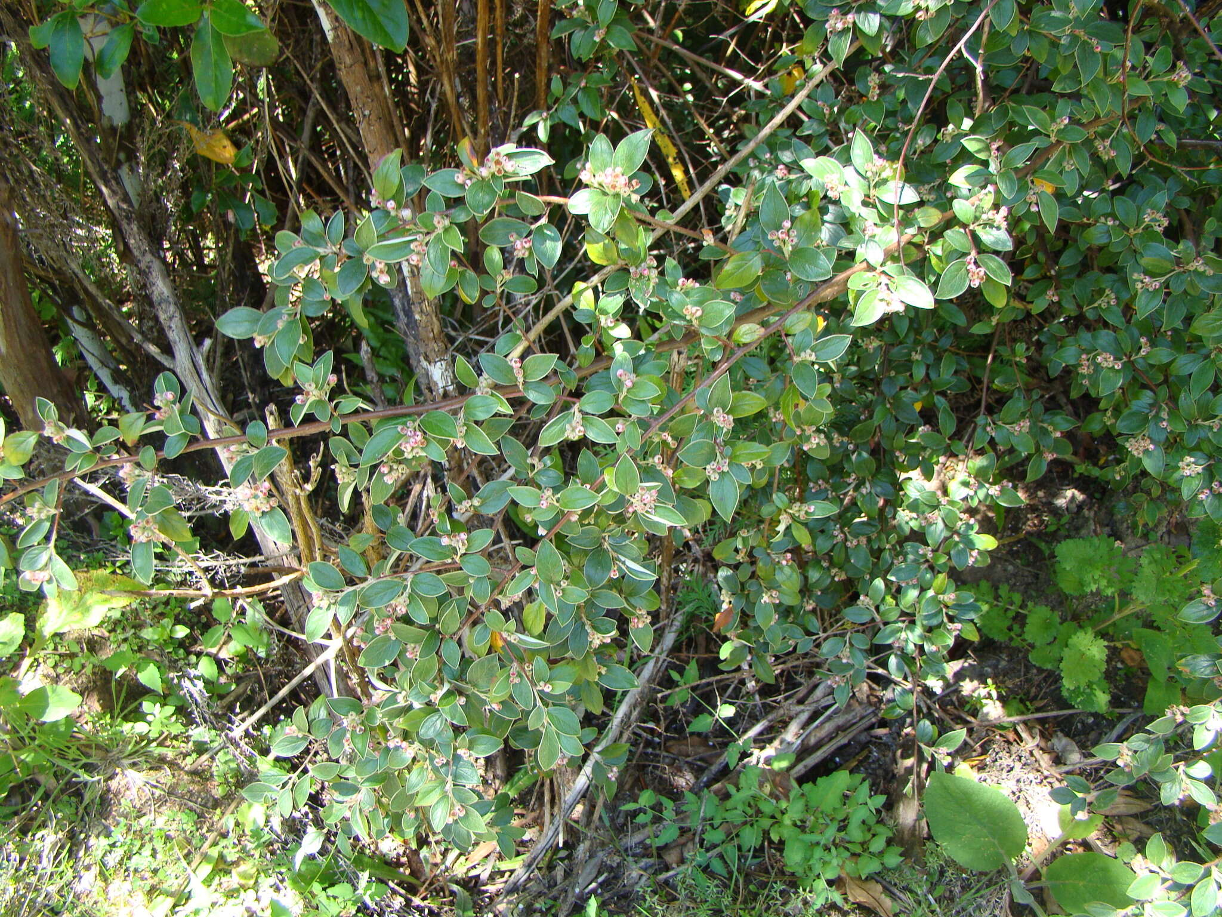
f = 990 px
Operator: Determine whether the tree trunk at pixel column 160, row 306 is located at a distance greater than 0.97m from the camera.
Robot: nope
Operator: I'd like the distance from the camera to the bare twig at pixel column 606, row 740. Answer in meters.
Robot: 0.712m
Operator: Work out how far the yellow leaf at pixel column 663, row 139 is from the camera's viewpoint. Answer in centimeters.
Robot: 69.0cm
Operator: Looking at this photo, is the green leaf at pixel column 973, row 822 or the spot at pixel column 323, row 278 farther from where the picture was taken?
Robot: the green leaf at pixel column 973, row 822
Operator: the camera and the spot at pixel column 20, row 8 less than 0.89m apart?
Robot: yep
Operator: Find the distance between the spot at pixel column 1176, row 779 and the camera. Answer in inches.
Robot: 20.6in
